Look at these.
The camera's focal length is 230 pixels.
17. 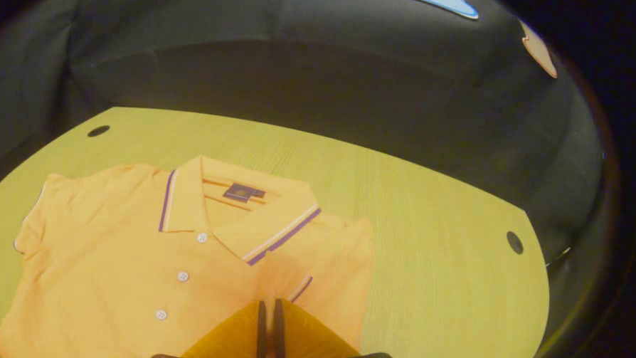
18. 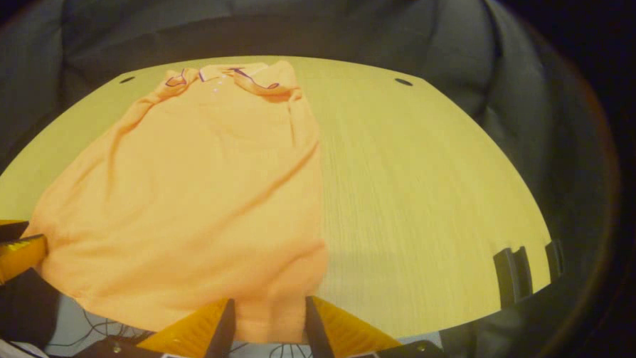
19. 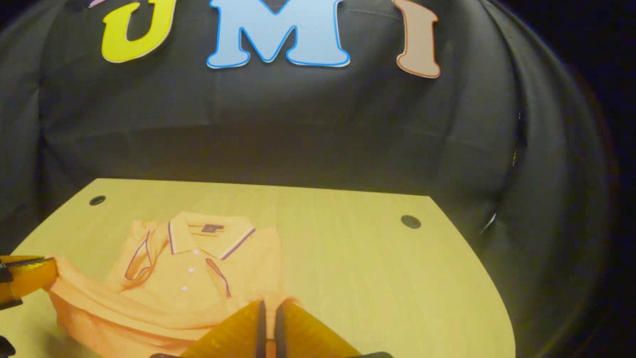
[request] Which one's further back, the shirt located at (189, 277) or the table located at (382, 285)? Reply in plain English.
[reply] Of the shirt located at (189, 277) and the table located at (382, 285), the camera is farther from the table.
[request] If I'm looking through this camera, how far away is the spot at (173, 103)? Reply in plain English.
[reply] The camera depth at the spot at (173, 103) is 472 mm.
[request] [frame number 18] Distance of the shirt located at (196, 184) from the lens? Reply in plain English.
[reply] The depth of the shirt located at (196, 184) is 192 mm.
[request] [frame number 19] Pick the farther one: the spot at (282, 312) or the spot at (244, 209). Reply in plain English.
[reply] As for the spot at (282, 312) and the spot at (244, 209), the farther away is the spot at (244, 209).
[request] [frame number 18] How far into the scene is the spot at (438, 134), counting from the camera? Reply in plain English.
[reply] In camera coordinates, the spot at (438, 134) has a depth of 353 mm.
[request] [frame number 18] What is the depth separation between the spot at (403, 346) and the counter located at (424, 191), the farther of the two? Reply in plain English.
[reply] From the viewpoint, the counter located at (424, 191) is farther than the spot at (403, 346) by approximately 176 mm.
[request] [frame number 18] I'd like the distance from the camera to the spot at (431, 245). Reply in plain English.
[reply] Measured from the camera, the spot at (431, 245) is 188 mm away.
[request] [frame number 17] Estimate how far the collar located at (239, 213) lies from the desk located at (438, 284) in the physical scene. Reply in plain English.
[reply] Measured point to point, the desk located at (438, 284) and the collar located at (239, 213) are 220 mm apart.
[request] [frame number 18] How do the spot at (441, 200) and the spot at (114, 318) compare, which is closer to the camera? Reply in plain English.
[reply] Depth-wise, of the spot at (441, 200) and the spot at (114, 318), the nearer is the spot at (114, 318).
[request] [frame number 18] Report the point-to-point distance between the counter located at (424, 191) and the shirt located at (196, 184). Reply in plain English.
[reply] A string stretched from the counter located at (424, 191) to the shirt located at (196, 184) would measure 240 mm.
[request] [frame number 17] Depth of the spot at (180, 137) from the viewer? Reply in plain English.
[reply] The distance from the camera to the spot at (180, 137) is 311 mm.
